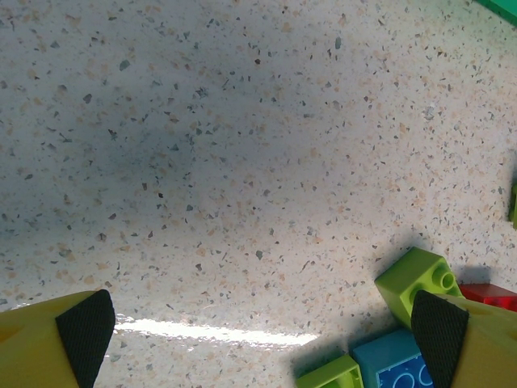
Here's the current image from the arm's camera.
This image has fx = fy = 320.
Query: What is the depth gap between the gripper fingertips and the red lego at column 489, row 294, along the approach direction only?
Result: about 65 mm
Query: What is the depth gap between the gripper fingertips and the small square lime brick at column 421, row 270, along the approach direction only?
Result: about 56 mm
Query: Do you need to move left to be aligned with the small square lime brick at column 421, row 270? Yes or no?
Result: no
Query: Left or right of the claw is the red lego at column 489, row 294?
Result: right
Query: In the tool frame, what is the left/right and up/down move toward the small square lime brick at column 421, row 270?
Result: 79 mm to the right, 32 mm down
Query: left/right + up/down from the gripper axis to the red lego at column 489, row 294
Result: 127 mm to the right, 57 mm down
